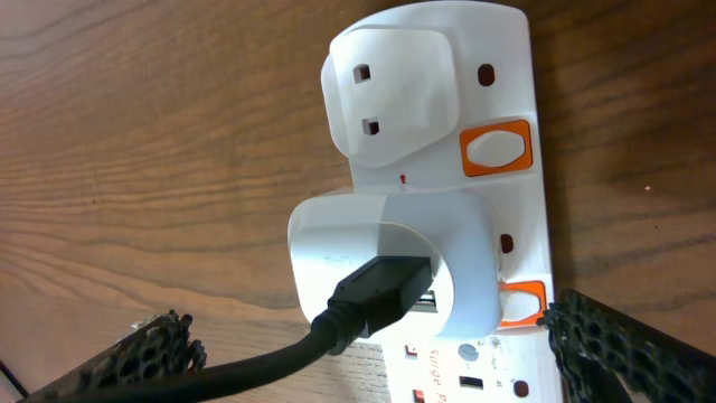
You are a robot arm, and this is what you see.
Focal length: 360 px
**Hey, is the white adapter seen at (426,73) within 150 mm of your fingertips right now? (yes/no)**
Yes.

